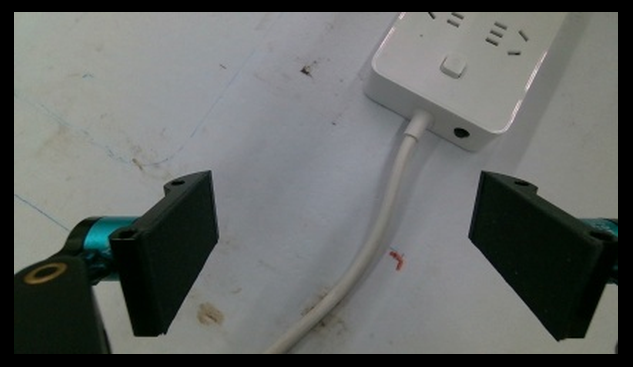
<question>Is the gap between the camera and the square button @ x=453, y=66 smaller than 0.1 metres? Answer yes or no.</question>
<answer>no</answer>
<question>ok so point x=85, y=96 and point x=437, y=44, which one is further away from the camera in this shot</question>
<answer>point x=85, y=96</answer>
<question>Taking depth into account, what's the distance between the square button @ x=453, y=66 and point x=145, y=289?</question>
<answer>0.182 metres</answer>
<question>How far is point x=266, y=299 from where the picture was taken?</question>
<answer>0.180 metres</answer>
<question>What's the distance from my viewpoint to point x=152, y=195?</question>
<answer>0.197 metres</answer>
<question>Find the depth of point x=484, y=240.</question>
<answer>0.105 metres</answer>
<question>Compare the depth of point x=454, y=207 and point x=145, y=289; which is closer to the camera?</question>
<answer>point x=145, y=289</answer>
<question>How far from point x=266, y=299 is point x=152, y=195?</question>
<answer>0.098 metres</answer>
